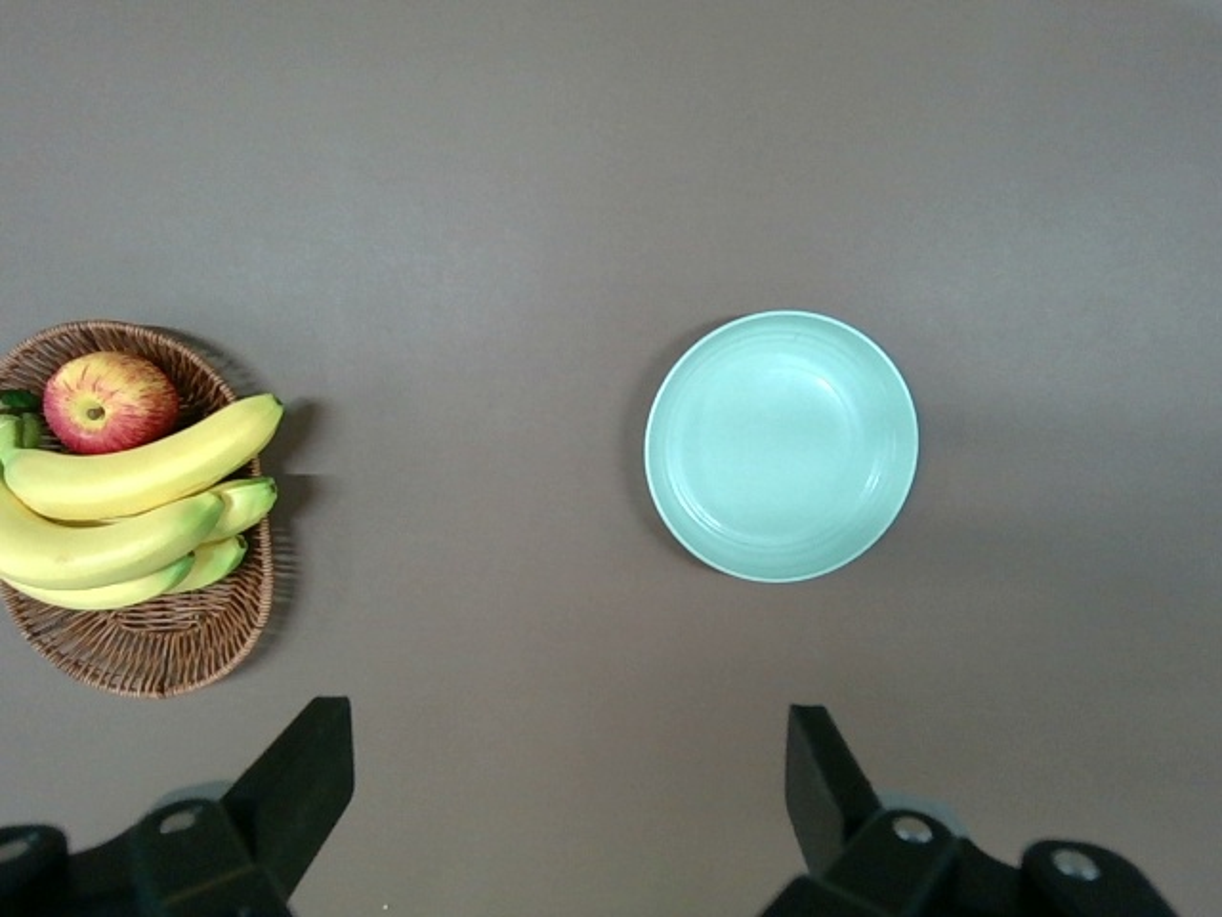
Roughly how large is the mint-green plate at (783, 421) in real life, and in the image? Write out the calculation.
Real span ≈ 19.7 cm
Edge pixels: (646, 447), (917, 447)
Span in the image = 917 − 646 = 271 px
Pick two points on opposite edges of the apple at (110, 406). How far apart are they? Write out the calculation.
Real span ≈ 6.6 cm
Edge pixels: (95, 351), (123, 449)
Span in the image = √((123 − 95)² + (449 − 351)²) = 102 px
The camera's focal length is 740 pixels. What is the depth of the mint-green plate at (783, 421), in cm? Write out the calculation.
Depth = focal length × real span / span in the image = 740 × 19.7 / 271 = 53.8 cm
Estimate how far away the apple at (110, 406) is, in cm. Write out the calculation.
Depth = focal length × real span / span in the image = 740 × 6.6 / 102 = 47.9 cm
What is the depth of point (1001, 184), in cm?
52.9
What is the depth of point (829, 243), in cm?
53.6
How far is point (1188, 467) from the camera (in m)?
0.566
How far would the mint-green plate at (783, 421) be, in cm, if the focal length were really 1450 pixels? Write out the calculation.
Depth = focal length × real span / span in the image = 1450 × 19.7 / 271 = 105.4 cm
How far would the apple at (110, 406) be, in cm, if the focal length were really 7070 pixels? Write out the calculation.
Depth = focal length × real span / span in the image = 7070 × 6.6 / 102 = 457.5 cm
